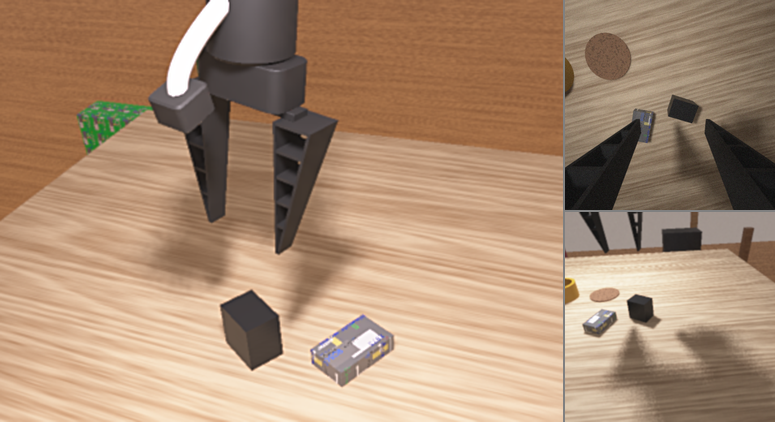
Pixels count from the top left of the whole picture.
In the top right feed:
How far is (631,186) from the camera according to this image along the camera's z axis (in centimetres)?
35.3

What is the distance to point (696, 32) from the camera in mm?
275

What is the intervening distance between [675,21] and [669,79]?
0.12m

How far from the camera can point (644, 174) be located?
0.35 m

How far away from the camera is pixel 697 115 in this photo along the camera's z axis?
317mm

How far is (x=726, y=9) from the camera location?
0.879ft

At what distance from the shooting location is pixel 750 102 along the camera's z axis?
1.035ft

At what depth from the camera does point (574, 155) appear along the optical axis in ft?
1.06

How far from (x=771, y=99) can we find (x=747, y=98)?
0.06m

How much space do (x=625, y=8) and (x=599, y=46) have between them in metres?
0.09

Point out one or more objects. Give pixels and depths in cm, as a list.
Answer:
- coaster (608, 56): 27.3 cm
- box (644, 123): 29.2 cm
- block (682, 109): 25.6 cm

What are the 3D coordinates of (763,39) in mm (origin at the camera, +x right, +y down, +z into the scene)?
(204, -143, 284)

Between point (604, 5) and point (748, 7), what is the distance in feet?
0.95

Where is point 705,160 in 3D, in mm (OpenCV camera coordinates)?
(98, 152, 347)

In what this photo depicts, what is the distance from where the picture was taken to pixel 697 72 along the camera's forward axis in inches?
11.56
